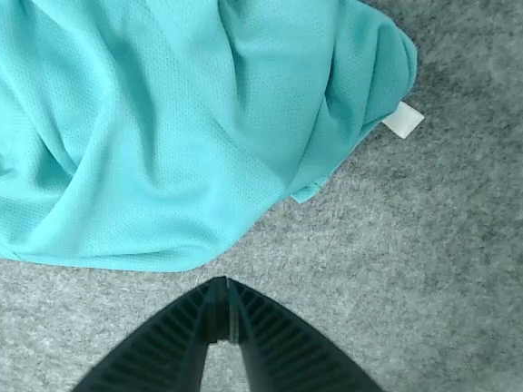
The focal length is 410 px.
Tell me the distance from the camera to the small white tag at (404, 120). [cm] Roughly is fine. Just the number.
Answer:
17
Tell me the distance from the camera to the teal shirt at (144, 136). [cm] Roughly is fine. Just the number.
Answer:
16
